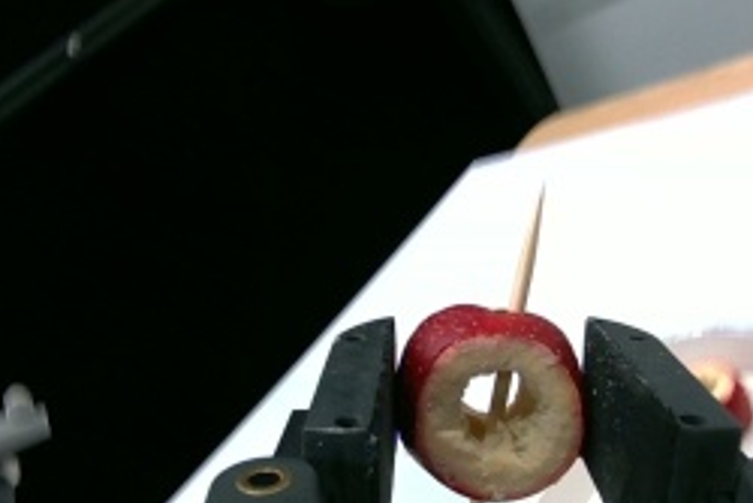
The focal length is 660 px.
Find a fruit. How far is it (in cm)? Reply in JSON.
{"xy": [498, 456], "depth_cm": 8.1}
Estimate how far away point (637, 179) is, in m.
0.405
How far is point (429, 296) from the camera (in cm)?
46.8
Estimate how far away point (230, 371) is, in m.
1.149
